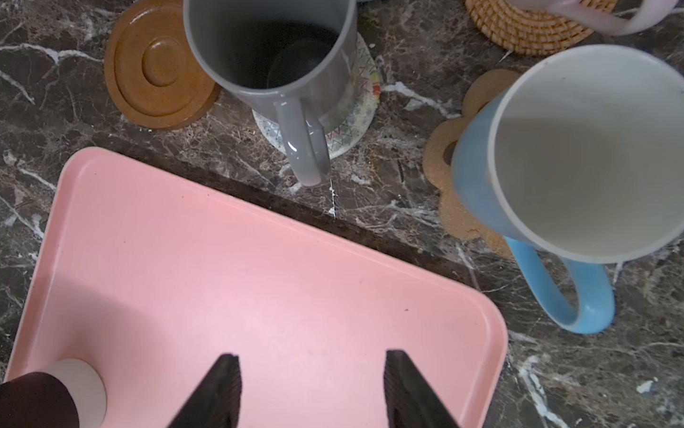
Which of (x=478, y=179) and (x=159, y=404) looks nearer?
(x=478, y=179)

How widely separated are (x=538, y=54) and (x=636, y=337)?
19.8 centimetres

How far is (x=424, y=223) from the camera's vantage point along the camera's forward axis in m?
0.25

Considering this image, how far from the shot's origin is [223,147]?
26.1 centimetres

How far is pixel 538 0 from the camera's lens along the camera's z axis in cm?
21.2

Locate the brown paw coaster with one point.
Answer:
(444,152)

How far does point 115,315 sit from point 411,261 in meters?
0.26

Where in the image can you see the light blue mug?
[587, 152]

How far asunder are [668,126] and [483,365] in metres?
0.18

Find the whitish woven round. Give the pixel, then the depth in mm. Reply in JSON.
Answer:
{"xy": [356, 123], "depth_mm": 246}

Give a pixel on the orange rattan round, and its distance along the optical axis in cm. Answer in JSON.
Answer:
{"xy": [493, 19], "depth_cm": 23.8}

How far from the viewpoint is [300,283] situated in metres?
0.26

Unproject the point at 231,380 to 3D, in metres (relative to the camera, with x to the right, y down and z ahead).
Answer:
(-0.030, 0.041, 0.086)

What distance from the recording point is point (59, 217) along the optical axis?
0.863 ft

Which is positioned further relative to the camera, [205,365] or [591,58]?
[205,365]

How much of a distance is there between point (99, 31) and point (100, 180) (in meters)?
0.13

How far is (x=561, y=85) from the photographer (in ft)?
0.52

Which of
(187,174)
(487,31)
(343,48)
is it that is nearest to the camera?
(343,48)

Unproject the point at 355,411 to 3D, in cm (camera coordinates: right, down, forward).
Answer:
(0.9, 14.2, 26.2)

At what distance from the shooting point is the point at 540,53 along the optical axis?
0.24 meters

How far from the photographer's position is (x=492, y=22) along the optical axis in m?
0.24
